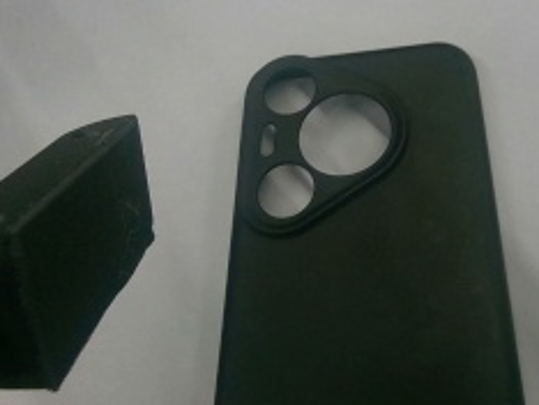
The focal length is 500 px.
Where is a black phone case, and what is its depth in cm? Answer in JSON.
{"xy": [367, 327], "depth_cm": 12.9}
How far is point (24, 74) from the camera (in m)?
0.215
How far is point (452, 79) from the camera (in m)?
0.158
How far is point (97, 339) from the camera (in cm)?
15.3
